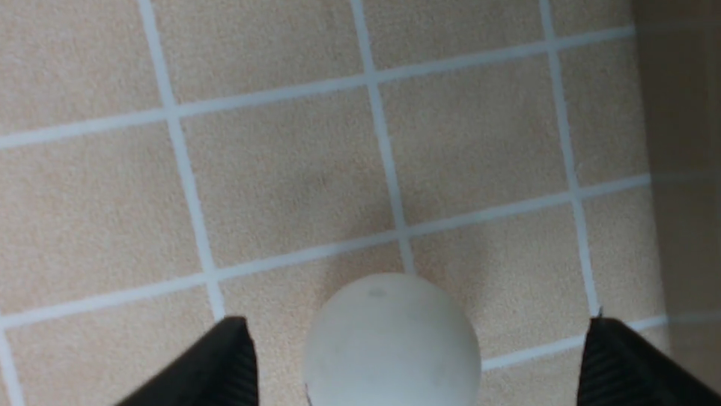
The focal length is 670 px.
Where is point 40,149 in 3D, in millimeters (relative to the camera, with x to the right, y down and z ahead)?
(-72, -12, 158)

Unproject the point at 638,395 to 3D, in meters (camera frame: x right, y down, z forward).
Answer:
(0.038, 0.026, 0.090)

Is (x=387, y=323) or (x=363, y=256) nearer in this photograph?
(x=387, y=323)

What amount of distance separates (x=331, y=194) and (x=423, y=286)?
0.04 m

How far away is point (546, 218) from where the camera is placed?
17.6 cm

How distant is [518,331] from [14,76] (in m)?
0.14

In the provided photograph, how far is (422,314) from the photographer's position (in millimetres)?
141

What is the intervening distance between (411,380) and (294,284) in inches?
1.77

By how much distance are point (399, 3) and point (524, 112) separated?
4.2cm

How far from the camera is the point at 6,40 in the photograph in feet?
0.51

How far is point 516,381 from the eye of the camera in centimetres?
17.9

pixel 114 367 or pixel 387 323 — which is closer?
pixel 387 323

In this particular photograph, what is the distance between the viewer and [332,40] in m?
0.17

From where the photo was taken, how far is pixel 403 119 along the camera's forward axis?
169mm

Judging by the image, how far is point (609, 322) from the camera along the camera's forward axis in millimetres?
109

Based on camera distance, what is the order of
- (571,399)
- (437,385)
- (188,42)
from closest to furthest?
(437,385) → (188,42) → (571,399)

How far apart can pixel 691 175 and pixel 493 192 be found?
47mm

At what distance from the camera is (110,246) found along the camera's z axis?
162mm

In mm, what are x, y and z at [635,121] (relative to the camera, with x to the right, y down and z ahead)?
(74, -22, 177)

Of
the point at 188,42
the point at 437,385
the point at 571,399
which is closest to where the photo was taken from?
the point at 437,385

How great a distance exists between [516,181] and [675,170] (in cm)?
3.9

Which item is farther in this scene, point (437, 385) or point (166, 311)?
point (166, 311)

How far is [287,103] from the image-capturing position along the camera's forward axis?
165 mm
